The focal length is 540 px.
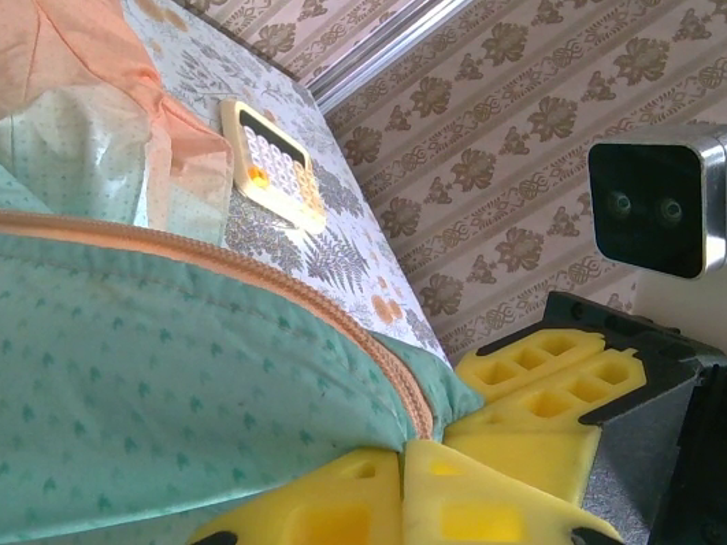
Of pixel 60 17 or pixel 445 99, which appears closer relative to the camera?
pixel 60 17

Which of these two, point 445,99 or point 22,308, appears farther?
point 445,99

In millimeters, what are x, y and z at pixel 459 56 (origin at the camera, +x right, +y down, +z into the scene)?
(148, -332, 813)

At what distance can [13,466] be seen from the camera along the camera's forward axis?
111 mm

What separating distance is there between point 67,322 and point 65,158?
0.213 meters

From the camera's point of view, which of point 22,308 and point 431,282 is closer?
point 22,308

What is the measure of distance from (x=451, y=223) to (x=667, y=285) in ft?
2.091

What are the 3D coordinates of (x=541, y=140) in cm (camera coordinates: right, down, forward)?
(25.6, -19.0, 75.1)

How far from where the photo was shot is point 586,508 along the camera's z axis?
126 millimetres

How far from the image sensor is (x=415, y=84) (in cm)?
84.5

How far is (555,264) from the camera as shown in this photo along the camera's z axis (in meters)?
0.733

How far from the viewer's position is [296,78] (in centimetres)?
87.0

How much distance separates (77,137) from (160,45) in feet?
0.952

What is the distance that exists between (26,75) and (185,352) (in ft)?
0.902

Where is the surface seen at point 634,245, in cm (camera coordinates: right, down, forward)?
(8.8, -0.9, 16.7)

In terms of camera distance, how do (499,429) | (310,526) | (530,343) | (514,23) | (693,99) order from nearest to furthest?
(310,526) → (499,429) → (530,343) → (693,99) → (514,23)

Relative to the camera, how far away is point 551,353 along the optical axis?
0.164 m

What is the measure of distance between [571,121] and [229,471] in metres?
0.749

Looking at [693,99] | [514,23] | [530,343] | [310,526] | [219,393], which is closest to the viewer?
[310,526]

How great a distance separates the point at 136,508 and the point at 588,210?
71.6cm

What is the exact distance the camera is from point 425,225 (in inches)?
32.55

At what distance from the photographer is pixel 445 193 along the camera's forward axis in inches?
32.05

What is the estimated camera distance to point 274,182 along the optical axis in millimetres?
521
